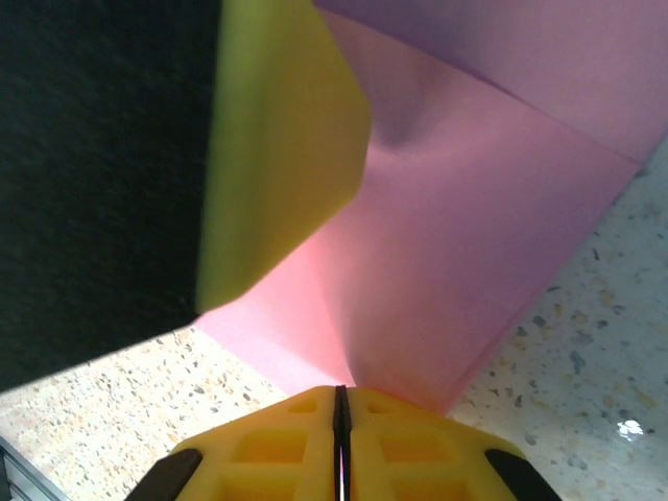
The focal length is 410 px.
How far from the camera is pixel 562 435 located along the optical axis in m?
0.080

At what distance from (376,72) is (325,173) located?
33mm

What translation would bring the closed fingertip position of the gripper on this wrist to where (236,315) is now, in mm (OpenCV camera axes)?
(-29, -18, 21)

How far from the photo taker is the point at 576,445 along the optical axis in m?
0.080

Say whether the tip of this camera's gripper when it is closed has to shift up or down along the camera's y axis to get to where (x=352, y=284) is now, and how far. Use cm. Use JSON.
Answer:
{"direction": "up", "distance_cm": 2.8}

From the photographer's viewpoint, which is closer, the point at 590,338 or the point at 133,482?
the point at 590,338

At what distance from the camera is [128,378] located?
0.152 m

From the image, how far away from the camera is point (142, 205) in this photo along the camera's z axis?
0.035 m

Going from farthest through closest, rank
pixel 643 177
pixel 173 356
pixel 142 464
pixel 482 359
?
1. pixel 142 464
2. pixel 173 356
3. pixel 482 359
4. pixel 643 177

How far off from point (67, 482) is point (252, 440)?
212mm

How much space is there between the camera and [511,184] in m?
0.071

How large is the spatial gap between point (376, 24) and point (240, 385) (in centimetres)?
10.1

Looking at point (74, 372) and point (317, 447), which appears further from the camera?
point (74, 372)

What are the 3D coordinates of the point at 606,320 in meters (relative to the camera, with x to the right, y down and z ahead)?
(0.047, 0.012, 0.070)

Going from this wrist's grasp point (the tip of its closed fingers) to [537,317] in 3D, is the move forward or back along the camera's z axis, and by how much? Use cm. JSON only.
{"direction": "back", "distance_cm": 1.7}

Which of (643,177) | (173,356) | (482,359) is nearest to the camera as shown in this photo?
(643,177)

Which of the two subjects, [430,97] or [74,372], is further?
[74,372]

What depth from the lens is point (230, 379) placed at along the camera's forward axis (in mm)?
124

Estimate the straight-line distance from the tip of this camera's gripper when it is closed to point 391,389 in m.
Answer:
0.013

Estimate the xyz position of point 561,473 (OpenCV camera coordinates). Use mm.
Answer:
(46, 45, 83)

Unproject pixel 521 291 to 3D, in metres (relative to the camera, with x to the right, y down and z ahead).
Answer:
(0.035, 0.007, 0.076)

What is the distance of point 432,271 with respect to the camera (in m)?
0.083

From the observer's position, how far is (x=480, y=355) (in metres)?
0.083

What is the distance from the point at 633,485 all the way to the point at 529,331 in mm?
35

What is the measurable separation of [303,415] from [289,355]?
35 mm

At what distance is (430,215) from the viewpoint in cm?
7.9

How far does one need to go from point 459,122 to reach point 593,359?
49 millimetres
